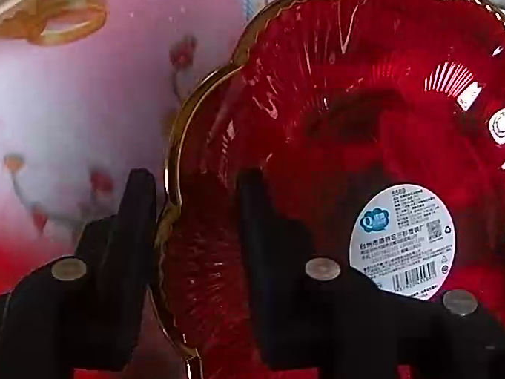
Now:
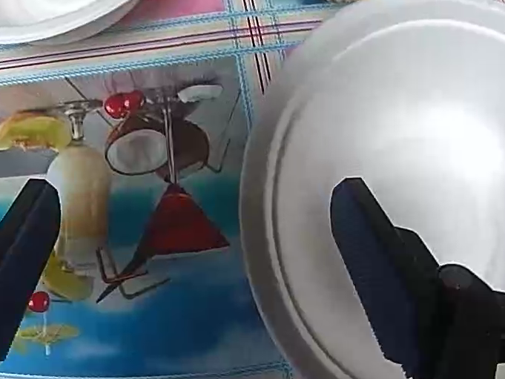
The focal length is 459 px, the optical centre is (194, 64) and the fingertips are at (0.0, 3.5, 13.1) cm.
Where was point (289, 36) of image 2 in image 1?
out of view
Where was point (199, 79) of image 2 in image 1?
[500, 4]
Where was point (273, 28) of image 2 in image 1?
out of view
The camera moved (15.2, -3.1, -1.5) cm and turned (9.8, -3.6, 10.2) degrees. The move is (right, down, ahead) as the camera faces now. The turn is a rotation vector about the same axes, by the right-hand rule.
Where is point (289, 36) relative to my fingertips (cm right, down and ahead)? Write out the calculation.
Same point in image 1: out of view, so can't triangulate
Depth by eye: about 20.3 cm
Right of the camera = (x - centre x) * depth / focal length = (289 - 194) * 20.3 / 459 = 4.2 cm
Down from the camera = (y - centre y) * depth / focal length = (36 - 64) * 20.3 / 459 = -1.2 cm
From the fingertips = (right, down, depth) - fingertips = (4.2, -1.2, 20.3) - (0.0, 3.5, 13.1) = (4.2, -4.7, 7.2) cm
If I closed now, would that point be between the fingertips? no
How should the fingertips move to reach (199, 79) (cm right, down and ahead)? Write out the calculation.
Same point in image 1: (500, 4)
Lens distortion: too large to triangulate
Depth by eye: about 19.4 cm
Right of the camera = (x - centre x) * depth / focal length = (199 - 194) * 19.4 / 459 = 0.2 cm
Down from the camera = (y - centre y) * depth / focal length = (79 - 64) * 19.4 / 459 = 0.6 cm
From the fingertips = (right, down, depth) - fingertips = (0.2, 0.6, 19.4) - (0.0, 3.5, 13.1) = (0.2, -2.9, 6.3) cm
If I closed now, would that point be between the fingertips? no
